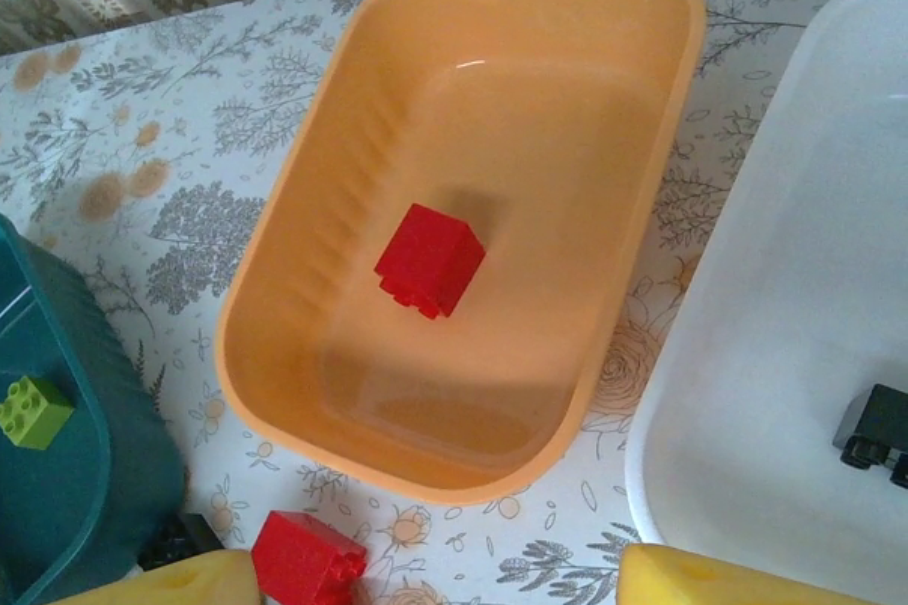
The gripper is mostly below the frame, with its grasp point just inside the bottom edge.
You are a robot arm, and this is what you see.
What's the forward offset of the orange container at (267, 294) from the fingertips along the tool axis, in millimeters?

190 mm

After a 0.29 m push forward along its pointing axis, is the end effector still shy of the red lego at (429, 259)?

no

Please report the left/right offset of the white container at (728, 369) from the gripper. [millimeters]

right: 123 mm

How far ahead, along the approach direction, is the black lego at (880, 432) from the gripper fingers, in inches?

3.7 in

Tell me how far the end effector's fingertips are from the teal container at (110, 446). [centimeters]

22.0 cm

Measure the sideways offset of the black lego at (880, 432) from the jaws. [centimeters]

right: 15.0 cm

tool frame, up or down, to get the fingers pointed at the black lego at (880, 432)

down

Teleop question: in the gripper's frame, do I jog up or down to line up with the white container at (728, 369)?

down

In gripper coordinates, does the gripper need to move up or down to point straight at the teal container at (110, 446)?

down

